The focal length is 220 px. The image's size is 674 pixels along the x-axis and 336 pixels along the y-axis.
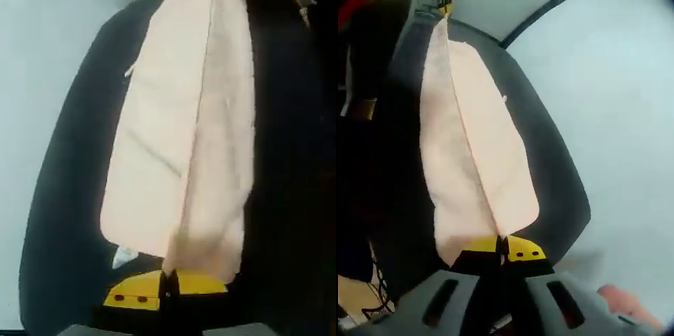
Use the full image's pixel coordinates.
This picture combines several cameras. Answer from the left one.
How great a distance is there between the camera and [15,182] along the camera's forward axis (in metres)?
0.518

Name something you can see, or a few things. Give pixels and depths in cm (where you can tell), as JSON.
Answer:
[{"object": "pale peach towel", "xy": [183, 143]}, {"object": "dark mat", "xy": [67, 205], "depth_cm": 40.8}]

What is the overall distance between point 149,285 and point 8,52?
0.744 m

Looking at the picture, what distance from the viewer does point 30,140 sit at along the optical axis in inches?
22.15

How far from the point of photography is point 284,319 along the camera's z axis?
14.3 centimetres

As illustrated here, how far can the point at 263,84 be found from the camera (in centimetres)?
24.0

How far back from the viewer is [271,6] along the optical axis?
0.271 m

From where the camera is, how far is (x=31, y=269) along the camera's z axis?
44.8cm

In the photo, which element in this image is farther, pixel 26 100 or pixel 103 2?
pixel 103 2

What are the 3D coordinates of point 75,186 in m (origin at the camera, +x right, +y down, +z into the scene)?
(-0.184, 0.037, 0.409)

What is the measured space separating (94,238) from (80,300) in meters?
0.118

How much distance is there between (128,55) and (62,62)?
1.110 feet

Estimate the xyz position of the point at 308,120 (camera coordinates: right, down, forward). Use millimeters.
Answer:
(152, -53, 197)

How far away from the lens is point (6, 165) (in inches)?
19.66

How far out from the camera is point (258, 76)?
0.249m

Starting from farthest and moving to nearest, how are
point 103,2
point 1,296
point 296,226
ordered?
point 103,2 → point 1,296 → point 296,226

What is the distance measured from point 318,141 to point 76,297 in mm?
423

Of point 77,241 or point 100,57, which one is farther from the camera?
point 100,57
